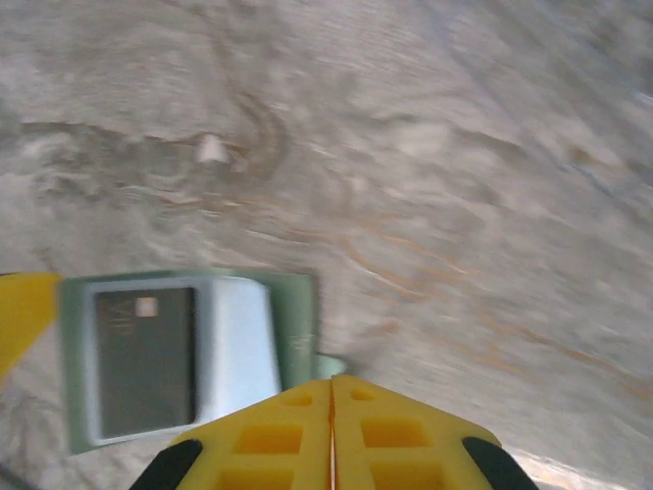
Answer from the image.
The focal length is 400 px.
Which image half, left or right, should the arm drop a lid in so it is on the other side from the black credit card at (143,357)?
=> right
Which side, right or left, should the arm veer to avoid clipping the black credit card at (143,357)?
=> right
